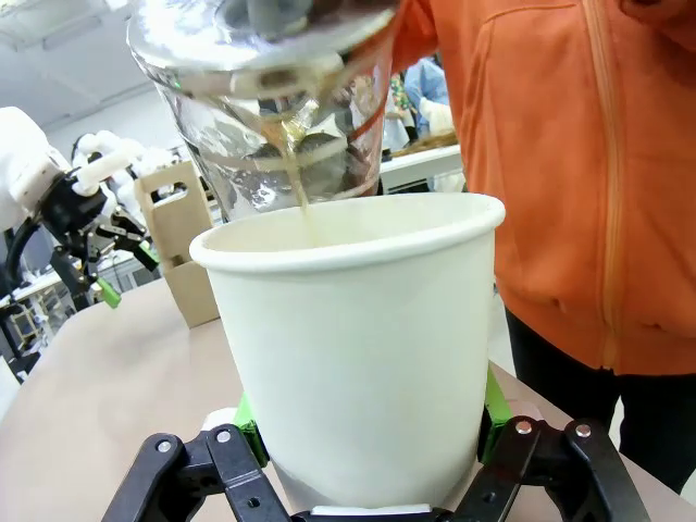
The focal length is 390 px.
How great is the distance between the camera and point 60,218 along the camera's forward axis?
386mm

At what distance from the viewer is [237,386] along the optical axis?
37.5 centimetres

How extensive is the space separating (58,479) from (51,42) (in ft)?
11.697

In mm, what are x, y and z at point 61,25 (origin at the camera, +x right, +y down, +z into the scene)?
(-2257, -1927, 2072)

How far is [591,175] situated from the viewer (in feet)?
0.750

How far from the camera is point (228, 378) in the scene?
388 mm

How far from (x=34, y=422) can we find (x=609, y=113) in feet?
2.182

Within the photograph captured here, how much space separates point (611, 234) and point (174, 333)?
53.9 cm

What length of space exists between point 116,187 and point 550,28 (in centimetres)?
289.8

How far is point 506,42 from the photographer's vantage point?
238mm

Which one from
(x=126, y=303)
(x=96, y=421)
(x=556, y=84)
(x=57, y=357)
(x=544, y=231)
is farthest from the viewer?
(x=126, y=303)

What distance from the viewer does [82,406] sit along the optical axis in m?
0.389

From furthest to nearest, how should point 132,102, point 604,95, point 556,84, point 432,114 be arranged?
point 132,102 → point 432,114 → point 556,84 → point 604,95

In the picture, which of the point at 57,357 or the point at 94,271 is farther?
the point at 57,357

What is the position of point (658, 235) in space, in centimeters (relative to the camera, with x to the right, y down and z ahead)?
(20.5, -2.3, 20.4)

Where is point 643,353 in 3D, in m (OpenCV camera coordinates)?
(0.246, 0.070, 0.259)

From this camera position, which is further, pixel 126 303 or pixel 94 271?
pixel 126 303

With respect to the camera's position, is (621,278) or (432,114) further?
(432,114)

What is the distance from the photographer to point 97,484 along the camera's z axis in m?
0.260

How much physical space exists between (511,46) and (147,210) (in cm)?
50.6

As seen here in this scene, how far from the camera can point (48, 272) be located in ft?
6.656

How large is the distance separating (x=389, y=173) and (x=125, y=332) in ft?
4.242

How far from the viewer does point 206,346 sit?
18.57 inches
